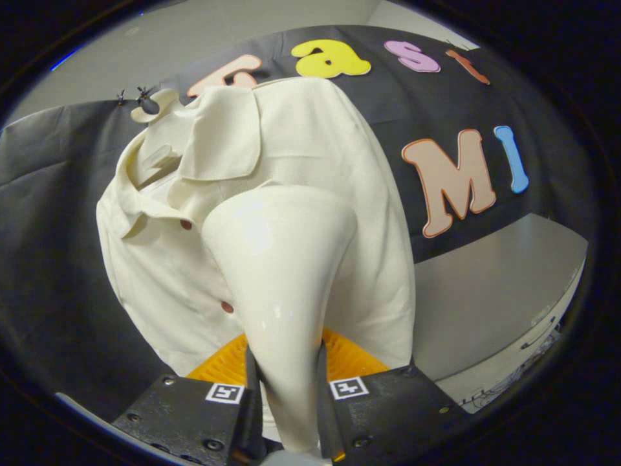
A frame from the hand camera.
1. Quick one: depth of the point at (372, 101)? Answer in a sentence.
The range from the camera to the point at (372, 101) is 0.452 metres.
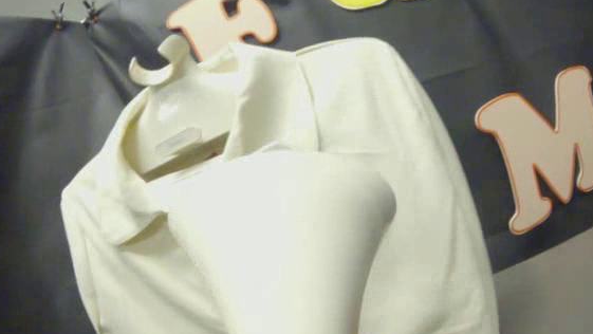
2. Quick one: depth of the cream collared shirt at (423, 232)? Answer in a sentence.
The range from the camera to the cream collared shirt at (423, 232) is 0.222 metres.
